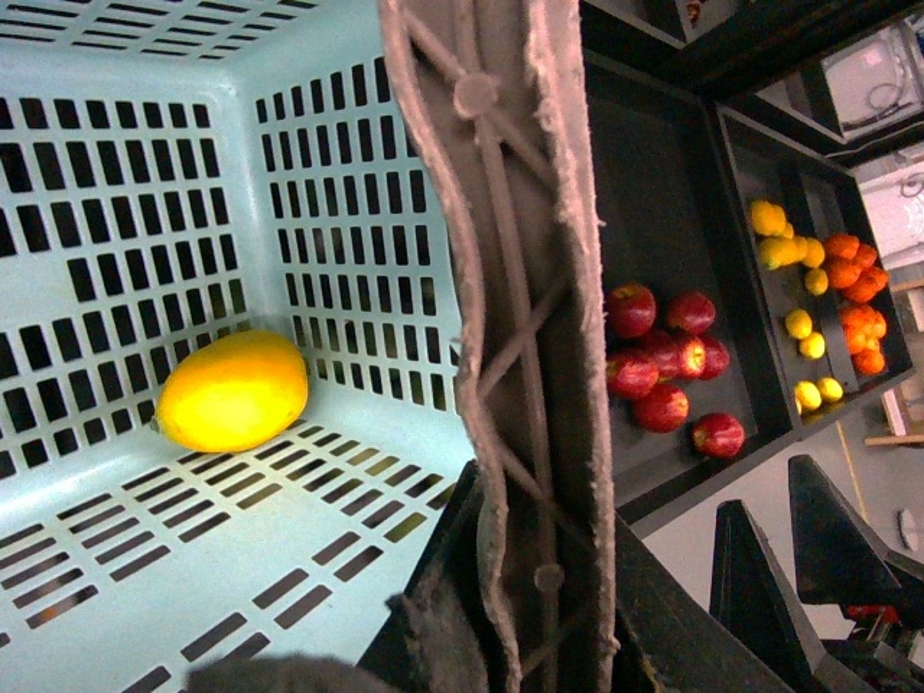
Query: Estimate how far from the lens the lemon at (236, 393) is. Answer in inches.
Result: 11.3 in
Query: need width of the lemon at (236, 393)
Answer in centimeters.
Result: 7.8 cm
